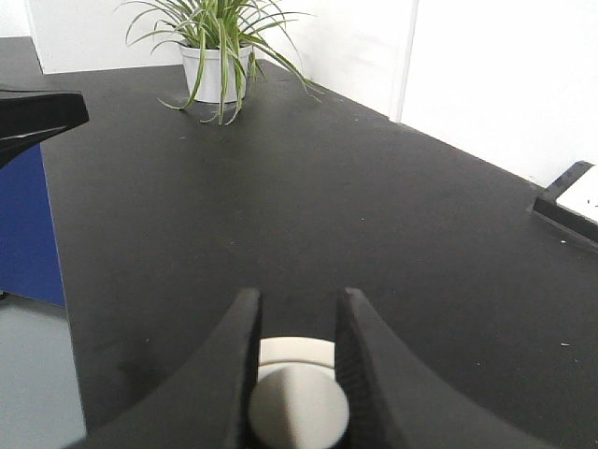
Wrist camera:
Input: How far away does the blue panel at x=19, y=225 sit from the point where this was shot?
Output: Depth: 131.3 centimeters.
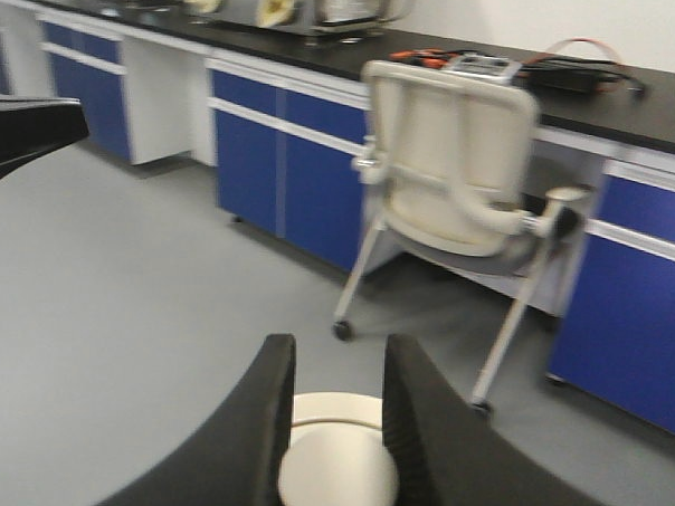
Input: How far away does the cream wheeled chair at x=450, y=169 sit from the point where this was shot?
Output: Depth: 123.3 centimeters.
